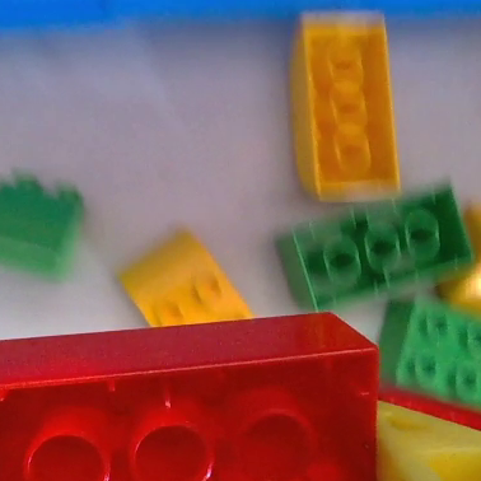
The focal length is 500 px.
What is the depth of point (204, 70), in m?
0.201
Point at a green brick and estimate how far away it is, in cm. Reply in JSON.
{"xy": [443, 351], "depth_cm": 18.1}
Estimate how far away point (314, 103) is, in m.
0.183
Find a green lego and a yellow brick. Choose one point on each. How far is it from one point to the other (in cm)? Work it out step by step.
Green lego: at (387, 246), depth ≈ 18.2 cm
Yellow brick: at (178, 286), depth ≈ 17.6 cm
Difference in the image plane ≈ 7.8 cm
Depth difference = 18.2 - 17.6 = 0.6 cm
Straight-line distance = √(difference in the image plane² + depth difference²) = √(7.8² + 0.6²) = 7.8 cm
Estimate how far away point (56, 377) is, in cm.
6.9
